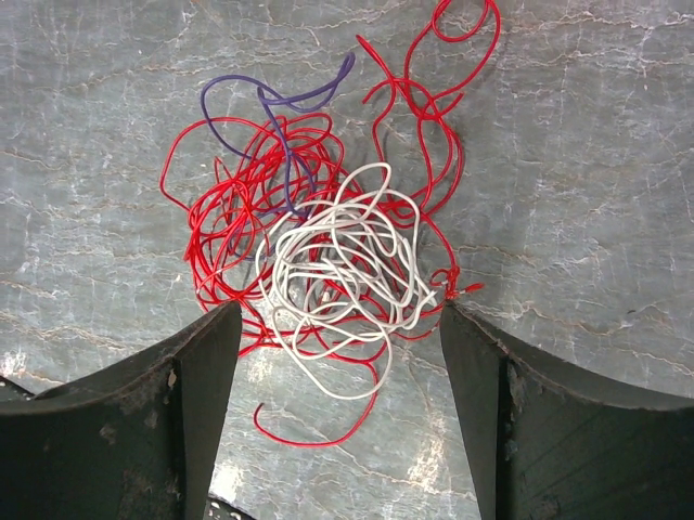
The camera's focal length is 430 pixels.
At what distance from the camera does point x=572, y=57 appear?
roughly 212 mm

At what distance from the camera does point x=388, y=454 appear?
roughly 242 mm

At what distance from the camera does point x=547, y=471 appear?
roughly 73 mm

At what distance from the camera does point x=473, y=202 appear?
roughly 226 mm

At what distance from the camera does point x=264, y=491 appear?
roughly 262 mm

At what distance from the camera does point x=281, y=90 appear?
roughly 249 mm

